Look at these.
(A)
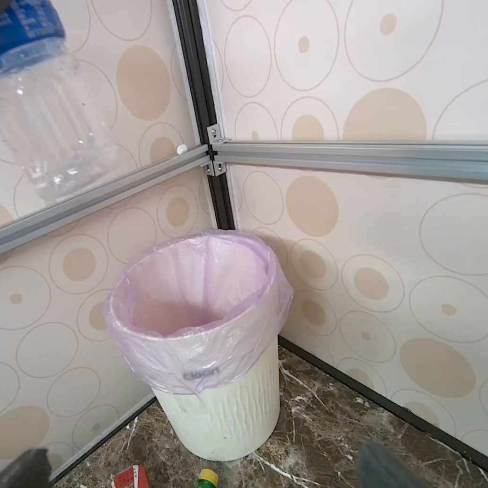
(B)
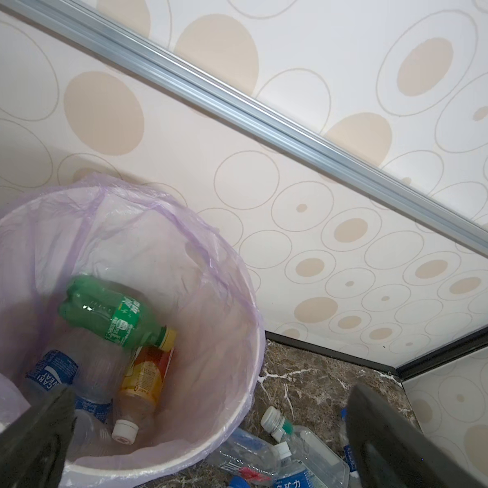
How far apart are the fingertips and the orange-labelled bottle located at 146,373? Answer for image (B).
about 13.0 in

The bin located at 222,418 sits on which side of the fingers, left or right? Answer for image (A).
right

